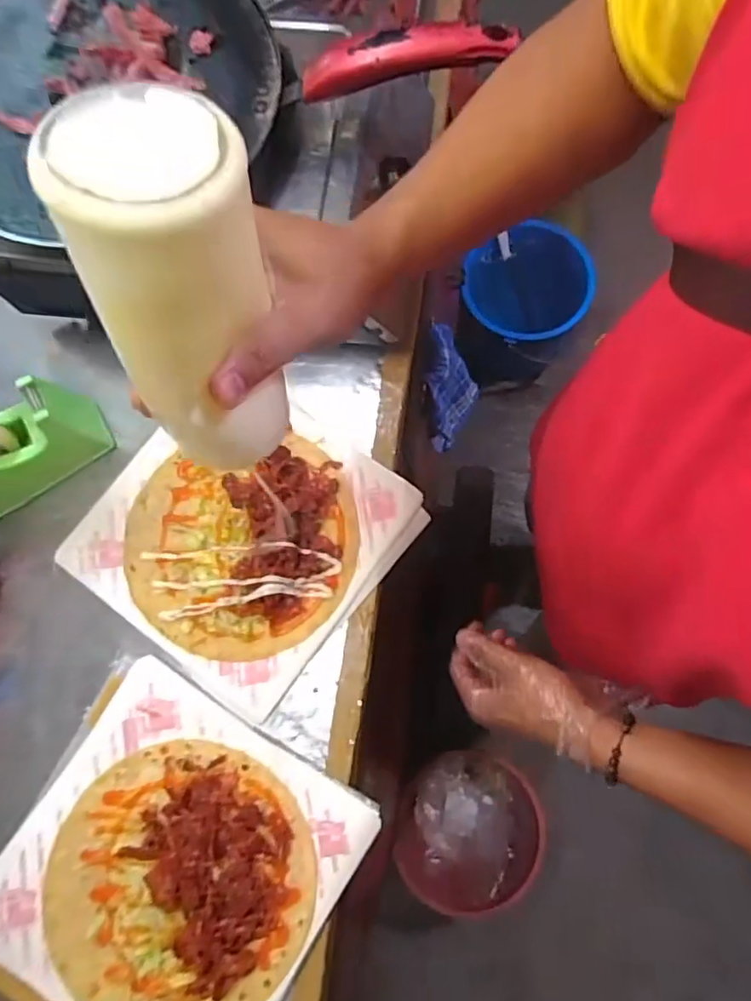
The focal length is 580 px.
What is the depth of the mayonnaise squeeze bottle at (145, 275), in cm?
26.2
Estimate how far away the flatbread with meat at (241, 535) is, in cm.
52.6
